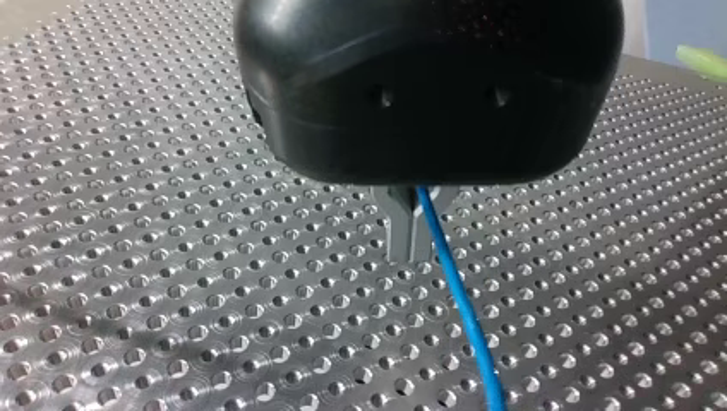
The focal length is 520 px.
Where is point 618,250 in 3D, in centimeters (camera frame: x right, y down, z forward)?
(16.4, 1.9, 34.5)

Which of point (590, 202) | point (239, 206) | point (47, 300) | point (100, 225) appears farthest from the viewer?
point (590, 202)

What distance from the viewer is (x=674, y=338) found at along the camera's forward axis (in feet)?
0.964

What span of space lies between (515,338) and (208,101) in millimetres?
283

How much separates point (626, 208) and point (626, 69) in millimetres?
277

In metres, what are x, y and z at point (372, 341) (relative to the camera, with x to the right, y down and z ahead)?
(0.002, 0.061, 0.263)

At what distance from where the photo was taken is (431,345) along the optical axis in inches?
10.41

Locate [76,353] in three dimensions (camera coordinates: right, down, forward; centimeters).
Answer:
(-12.9, 5.8, 23.1)

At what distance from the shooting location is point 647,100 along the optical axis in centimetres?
53.0

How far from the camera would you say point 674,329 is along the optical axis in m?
0.298

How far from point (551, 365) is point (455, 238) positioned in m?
0.095

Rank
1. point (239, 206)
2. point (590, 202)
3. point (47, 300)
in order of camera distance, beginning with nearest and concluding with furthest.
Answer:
point (47, 300) < point (239, 206) < point (590, 202)

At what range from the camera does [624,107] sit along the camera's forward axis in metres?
0.509

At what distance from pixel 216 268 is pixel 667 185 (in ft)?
1.157

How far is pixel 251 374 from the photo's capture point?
0.238 meters

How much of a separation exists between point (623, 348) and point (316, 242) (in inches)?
7.05

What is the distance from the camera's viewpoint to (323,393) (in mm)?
236

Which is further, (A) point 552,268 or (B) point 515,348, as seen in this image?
(A) point 552,268

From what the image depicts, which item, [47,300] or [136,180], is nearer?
[47,300]

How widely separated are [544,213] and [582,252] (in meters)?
0.040

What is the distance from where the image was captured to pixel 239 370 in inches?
9.36

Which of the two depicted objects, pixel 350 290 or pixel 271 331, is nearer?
pixel 271 331

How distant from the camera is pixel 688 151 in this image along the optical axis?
46.2cm
